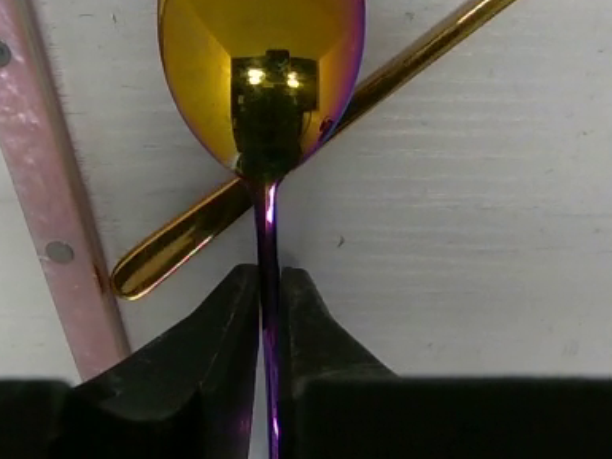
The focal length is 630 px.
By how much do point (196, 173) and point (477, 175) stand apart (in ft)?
0.211

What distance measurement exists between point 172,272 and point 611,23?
112 millimetres

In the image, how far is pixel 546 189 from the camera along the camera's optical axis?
144 mm

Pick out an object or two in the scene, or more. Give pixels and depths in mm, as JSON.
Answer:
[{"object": "gold spoon", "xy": [461, 29], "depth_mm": 128}, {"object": "pink-handled utensil", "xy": [34, 167], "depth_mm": 134}, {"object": "iridescent gold-purple spoon", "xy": [261, 23], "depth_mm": 108}]

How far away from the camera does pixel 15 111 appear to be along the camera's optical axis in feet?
0.423

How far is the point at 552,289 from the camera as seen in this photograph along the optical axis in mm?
157

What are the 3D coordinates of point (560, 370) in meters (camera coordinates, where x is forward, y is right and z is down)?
(0.168, 0.068, 0.038)

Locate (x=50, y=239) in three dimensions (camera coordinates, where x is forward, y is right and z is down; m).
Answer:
(0.142, -0.059, 0.002)

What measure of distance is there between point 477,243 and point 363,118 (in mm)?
42

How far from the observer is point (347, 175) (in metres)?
0.143

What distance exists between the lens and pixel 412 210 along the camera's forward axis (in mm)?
147

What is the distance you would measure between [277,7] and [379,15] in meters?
0.028

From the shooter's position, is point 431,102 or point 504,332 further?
point 504,332

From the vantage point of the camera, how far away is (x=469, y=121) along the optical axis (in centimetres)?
13.7

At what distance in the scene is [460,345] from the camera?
164 millimetres

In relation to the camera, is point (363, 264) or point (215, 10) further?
point (363, 264)

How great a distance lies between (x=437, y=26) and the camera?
0.419 ft

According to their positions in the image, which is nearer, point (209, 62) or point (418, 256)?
point (209, 62)
